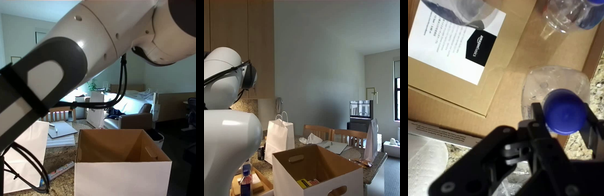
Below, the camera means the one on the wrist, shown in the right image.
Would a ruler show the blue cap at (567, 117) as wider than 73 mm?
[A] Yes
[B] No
[B] No
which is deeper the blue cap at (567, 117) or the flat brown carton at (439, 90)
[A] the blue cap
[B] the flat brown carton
[B] the flat brown carton
